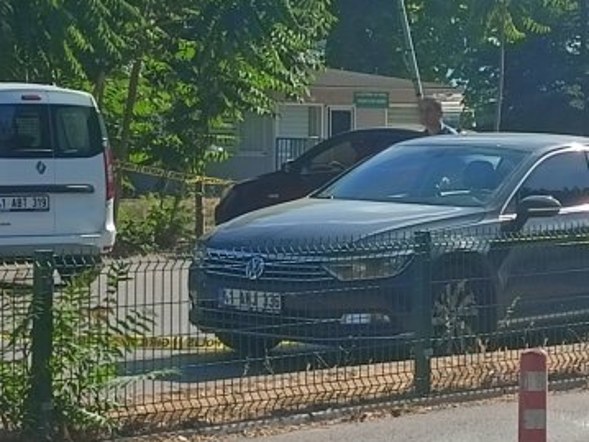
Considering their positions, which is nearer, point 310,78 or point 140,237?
point 140,237

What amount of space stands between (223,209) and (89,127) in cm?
419

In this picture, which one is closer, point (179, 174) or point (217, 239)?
point (217, 239)

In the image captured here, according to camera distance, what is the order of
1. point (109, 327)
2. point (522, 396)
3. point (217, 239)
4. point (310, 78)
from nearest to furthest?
point (522, 396), point (109, 327), point (217, 239), point (310, 78)

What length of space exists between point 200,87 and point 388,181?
43.0 feet

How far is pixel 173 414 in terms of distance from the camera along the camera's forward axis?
10161 millimetres

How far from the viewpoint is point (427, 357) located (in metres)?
11.2

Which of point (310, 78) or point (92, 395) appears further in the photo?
point (310, 78)

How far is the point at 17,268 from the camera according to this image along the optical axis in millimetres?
9644

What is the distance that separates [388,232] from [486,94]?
4116cm

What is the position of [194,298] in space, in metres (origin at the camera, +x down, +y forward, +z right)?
(0.45, 11.02, -0.59)

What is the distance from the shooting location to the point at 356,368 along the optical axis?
11.2 m

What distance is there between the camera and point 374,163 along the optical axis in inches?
542

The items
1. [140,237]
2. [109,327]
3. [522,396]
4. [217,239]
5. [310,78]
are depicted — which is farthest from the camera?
[310,78]

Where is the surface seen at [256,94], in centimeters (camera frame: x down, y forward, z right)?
(-180, 2640, -53)

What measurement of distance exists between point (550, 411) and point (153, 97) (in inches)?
678

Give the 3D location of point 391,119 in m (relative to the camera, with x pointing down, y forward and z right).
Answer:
(-2.59, 47.09, 2.46)

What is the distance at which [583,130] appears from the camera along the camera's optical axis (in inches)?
2065

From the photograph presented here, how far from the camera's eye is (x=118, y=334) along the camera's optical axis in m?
9.75

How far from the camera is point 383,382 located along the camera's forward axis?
11.2m

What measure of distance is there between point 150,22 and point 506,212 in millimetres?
12877

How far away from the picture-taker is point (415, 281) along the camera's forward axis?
11222 millimetres

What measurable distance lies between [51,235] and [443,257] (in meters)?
7.12
